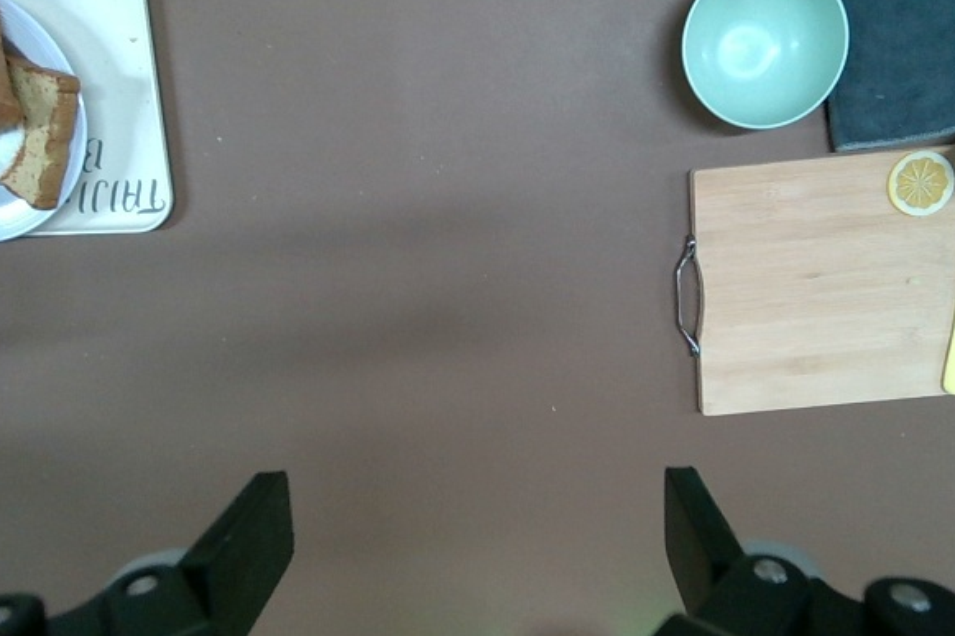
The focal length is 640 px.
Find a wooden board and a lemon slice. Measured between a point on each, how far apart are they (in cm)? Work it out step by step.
Wooden board: pixel (830, 286), depth ~ 58.0 cm
Lemon slice: pixel (921, 183), depth ~ 56.0 cm
Offset across the image ~ 11.7 cm
Depth offset = 58.0 - 56.0 = 2.0 cm
Straight-line distance = sqrt(offset across the image**2 + depth offset**2) = sqrt(11.7**2 + 2.0**2) = 11.9 cm
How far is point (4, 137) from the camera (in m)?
0.522
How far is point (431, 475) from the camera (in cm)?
63.0
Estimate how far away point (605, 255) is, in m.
0.588
